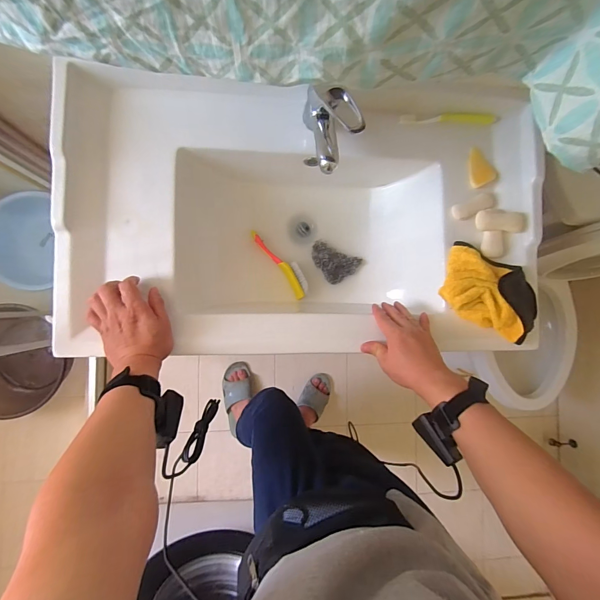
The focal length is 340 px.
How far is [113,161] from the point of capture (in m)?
0.54

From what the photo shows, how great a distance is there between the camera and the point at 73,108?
0.50 m

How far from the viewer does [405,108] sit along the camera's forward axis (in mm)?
591

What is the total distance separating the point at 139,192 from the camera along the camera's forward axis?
0.55 meters

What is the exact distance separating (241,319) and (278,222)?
9.21 inches

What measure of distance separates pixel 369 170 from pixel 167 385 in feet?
3.50

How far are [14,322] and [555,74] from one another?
171.3 centimetres

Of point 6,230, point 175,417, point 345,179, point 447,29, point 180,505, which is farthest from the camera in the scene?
point 180,505

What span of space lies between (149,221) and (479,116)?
61.3 centimetres

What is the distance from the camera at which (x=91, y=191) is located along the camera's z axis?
52.6 cm

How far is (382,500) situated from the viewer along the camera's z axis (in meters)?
0.50

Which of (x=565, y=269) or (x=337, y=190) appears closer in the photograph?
(x=337, y=190)

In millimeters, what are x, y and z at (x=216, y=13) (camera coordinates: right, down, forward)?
(-60, -205, 237)

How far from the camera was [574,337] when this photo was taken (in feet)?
3.78

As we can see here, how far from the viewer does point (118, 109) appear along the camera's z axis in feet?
1.71

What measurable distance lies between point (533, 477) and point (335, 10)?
0.44m

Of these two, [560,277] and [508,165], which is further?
[560,277]

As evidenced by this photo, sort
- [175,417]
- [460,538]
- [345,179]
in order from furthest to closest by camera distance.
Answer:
1. [460,538]
2. [345,179]
3. [175,417]

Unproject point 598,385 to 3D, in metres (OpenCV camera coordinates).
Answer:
(1.142, 0.325, 1.320)

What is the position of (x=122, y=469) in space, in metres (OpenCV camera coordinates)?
(-0.150, 0.142, 0.289)

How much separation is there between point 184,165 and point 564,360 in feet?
4.35

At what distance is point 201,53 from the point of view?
10.53 inches
